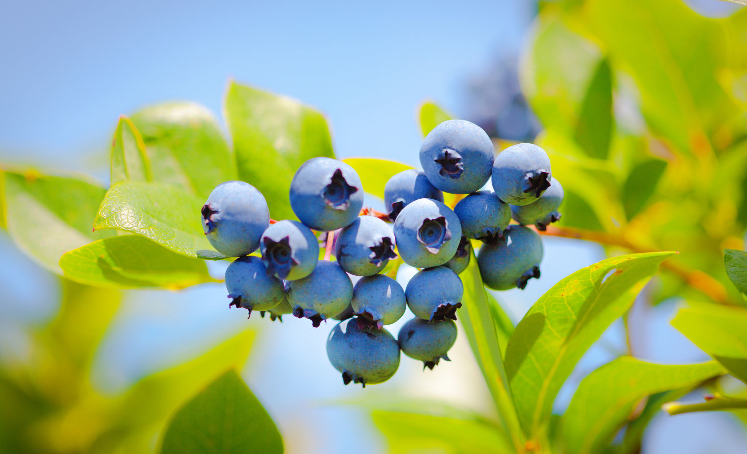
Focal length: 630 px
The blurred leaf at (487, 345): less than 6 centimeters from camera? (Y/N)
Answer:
N
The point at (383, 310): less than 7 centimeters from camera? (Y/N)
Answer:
N
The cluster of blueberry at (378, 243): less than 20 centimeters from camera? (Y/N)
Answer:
Y
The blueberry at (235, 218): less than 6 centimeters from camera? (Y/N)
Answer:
N
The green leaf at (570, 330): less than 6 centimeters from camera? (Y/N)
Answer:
N
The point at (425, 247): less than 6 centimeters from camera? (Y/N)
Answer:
N
